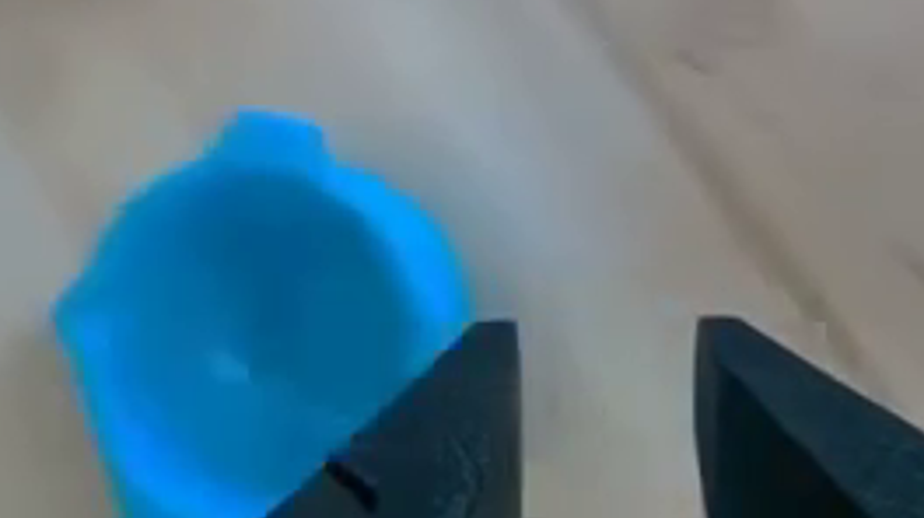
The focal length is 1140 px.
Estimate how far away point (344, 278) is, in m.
0.21
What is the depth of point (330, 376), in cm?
21.8
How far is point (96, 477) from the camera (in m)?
0.27
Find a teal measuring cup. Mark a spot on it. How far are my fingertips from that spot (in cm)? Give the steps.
Where the fingertips would meet: at (622, 365), depth ≈ 10.9 cm
Teal measuring cup: at (246, 362), depth ≈ 23.0 cm
Forward = object depth - fingertip depth = 23.0 - 10.9 = 12.1 cm
Right of the fingertips ≈ -6.4 cm
Down from the fingertips ≈ 2.0 cm
Distance = sqrt(forward^2 + right^2 + down^2) = sqrt(12.1^2 + (-6.4)^2 + 2.0^2) = 13.8 cm
